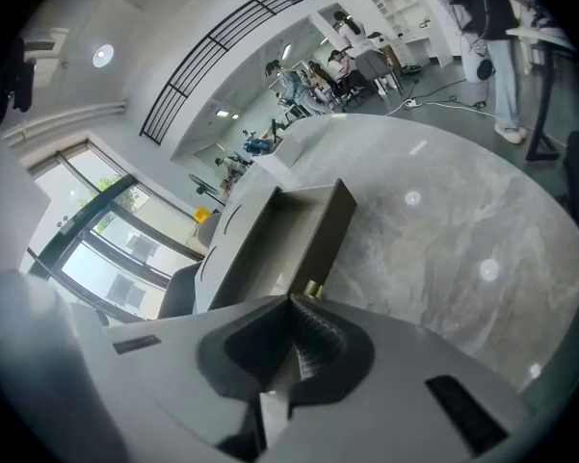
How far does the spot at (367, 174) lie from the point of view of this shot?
I'd estimate 16.4 cm.
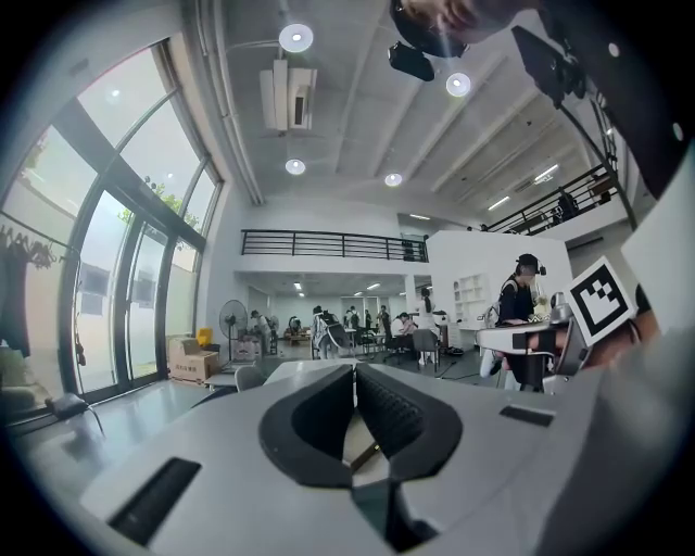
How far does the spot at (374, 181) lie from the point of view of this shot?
I'd estimate 571.7 cm.
